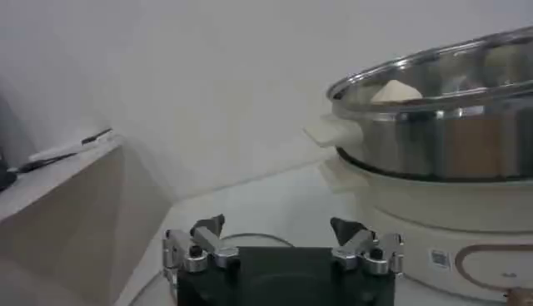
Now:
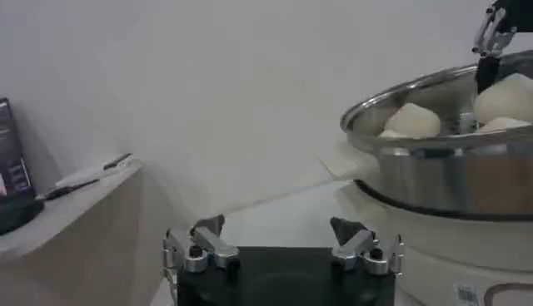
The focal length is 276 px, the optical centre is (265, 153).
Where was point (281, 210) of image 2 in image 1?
[265, 189]
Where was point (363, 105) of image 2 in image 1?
[350, 80]
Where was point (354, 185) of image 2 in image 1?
[337, 155]
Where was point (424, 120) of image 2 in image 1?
[407, 95]
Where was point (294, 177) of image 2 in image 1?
[278, 157]
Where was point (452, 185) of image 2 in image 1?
[432, 148]
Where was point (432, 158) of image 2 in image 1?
[414, 121]
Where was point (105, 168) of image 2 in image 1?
[83, 142]
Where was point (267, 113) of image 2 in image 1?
[253, 91]
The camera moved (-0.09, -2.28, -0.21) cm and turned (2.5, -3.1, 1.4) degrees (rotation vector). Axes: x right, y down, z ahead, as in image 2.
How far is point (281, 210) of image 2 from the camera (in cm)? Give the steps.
Same point in image 1: (265, 189)
Lens distortion: small
Corrected for the turn = (265, 189) rotated by (-2.5, 3.1, -1.4) degrees = (281, 201)
Parallax in y = 201 − 210 = -9 px, too small to triangulate
Depth by eye ≈ 65.7 cm
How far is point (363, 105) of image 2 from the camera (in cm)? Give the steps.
Same point in image 1: (350, 80)
Lens distortion: small
Corrected for the turn = (350, 80) rotated by (-2.5, 3.1, -1.4) degrees = (364, 89)
Parallax in y = 89 − 105 = -16 px
Pixels from centre = 89 − 153 = -64 px
Depth = (focal length × move down − pixels from centre × move ahead) / parallax = (276 × (-2.28) − (-64) × (-0.21)) / (-16) = (-629.28 − 13.44) / (-16) = -642.72 / (-16) = 40.2 cm
